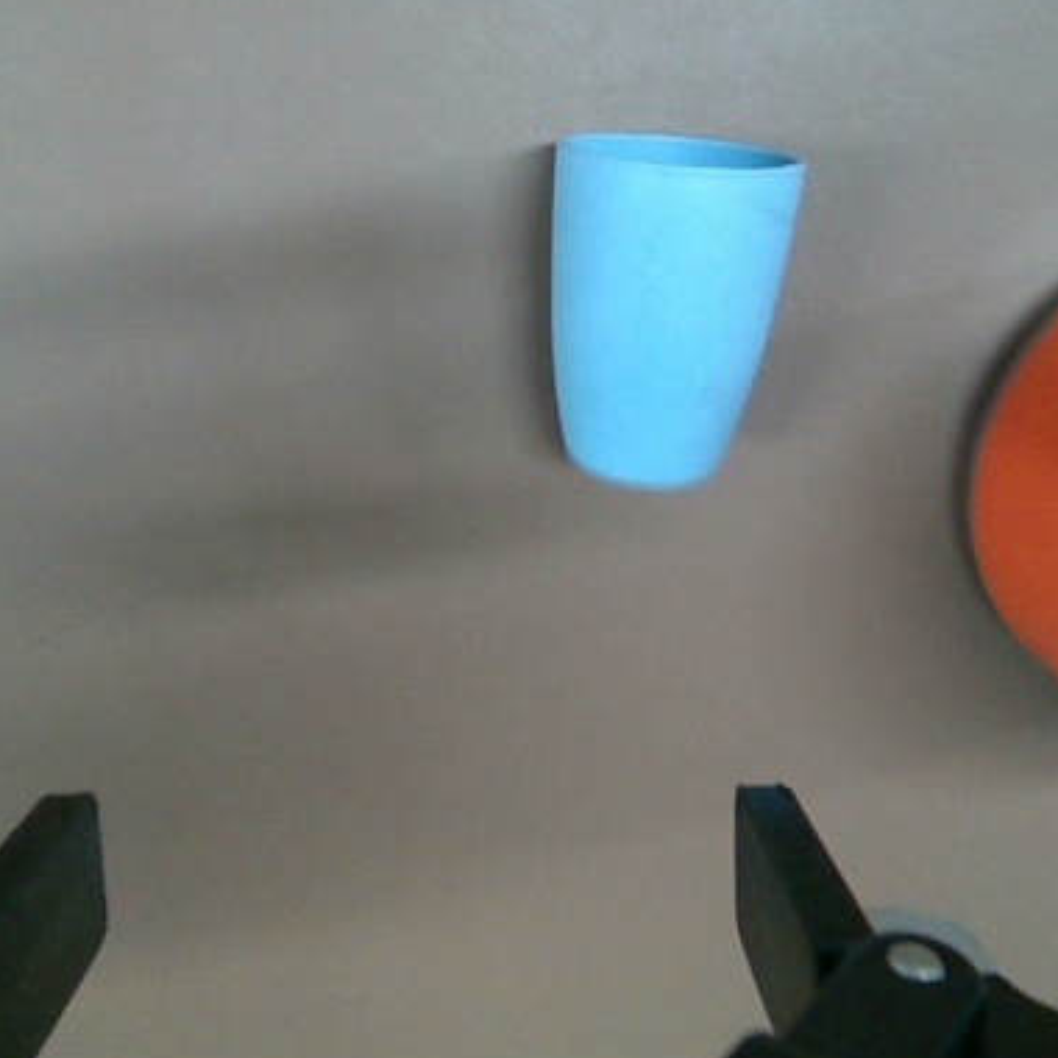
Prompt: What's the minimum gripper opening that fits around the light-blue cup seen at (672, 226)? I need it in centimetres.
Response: 6.4 centimetres.

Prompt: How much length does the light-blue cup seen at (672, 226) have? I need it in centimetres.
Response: 11.1 centimetres.

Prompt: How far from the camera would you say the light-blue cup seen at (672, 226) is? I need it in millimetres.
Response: 295 millimetres.

